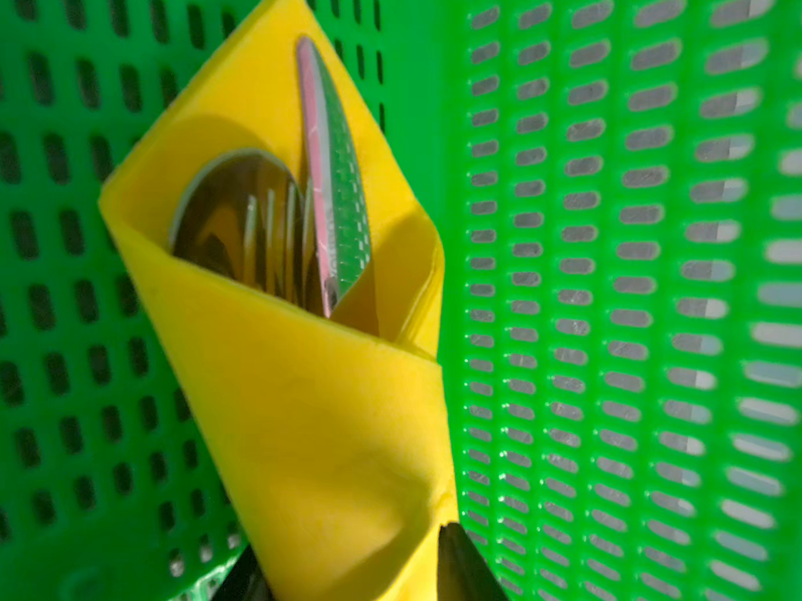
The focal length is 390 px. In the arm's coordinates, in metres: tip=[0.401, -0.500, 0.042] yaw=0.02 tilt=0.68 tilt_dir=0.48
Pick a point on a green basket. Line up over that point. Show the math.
Green basket: pixel (692, 150)
Going straight down, the gripper lands at: (356, 549)
Offset right in the picture ~ 0.072 m
Offset up in the picture ~ 0.089 m
Picture right, in the arm's axes = (cos(yaw), sin(yaw)) = (cos(0.02), sin(0.02)) = (1.000, 0.020)
Picture up, in the arm's axes = (-sin(yaw), cos(yaw)) = (-0.020, 1.000)
Move = offset right * picture right + offset up * picture up = 0.072 * (1.000, 0.020) + 0.089 * (-0.020, 1.000) = (0.070, 0.090) m
Target = tip + move = (0.401, -0.500) + (0.070, 0.090) = (0.471, -0.410) m
Length of the move = sqrt(0.070**2 + 0.090**2) = 0.114 m
Lined up before the move (within 0.02 m)? 0.114 >= 0.02, so no
